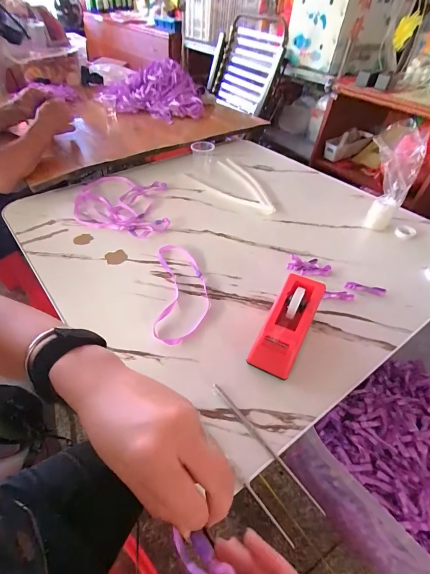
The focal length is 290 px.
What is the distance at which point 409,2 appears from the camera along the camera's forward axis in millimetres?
1642

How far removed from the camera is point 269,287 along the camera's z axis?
550mm

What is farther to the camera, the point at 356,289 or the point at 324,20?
the point at 324,20

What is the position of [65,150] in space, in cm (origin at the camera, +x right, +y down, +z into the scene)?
(-46.7, -41.1, 91.6)

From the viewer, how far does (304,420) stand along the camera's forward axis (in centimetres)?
37.6

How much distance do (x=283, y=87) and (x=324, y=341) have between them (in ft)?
6.997

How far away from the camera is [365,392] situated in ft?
2.170

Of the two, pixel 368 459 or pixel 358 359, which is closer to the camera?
pixel 358 359

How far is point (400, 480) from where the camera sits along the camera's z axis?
1.732ft

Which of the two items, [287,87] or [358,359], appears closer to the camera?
[358,359]

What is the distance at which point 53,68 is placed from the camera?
149.3 cm

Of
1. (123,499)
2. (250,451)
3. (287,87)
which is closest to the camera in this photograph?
(250,451)

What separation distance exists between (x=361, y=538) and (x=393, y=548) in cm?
6.8

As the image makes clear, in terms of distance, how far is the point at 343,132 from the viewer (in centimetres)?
184.5

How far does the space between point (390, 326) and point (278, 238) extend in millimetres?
329

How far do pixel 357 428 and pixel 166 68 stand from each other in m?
1.416

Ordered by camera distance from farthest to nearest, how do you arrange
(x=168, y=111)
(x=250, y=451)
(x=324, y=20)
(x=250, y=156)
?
(x=324, y=20)
(x=168, y=111)
(x=250, y=156)
(x=250, y=451)

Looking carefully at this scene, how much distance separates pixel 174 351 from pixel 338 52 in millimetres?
1768

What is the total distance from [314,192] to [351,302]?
0.440 m

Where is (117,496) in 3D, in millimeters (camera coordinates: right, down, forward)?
(-167, 360, 452)

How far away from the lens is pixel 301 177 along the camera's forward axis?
90.5cm

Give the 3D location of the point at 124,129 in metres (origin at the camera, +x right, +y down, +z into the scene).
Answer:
(-0.364, -0.600, 1.195)

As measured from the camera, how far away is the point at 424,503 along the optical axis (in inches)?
19.87
